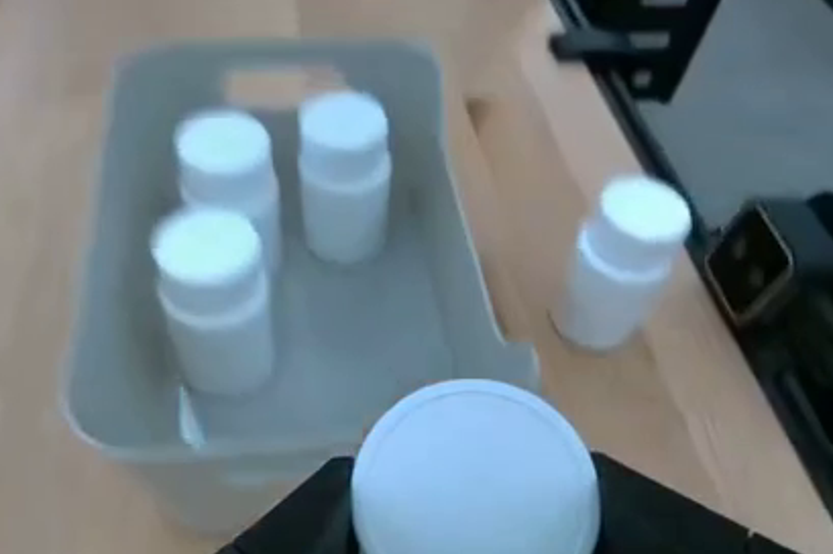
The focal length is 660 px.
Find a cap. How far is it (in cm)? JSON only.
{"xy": [473, 485], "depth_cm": 9.3}
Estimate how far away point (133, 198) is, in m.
0.25
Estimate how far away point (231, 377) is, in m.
0.26
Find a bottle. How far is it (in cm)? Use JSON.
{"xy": [636, 225], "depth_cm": 24.8}
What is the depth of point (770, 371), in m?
0.30
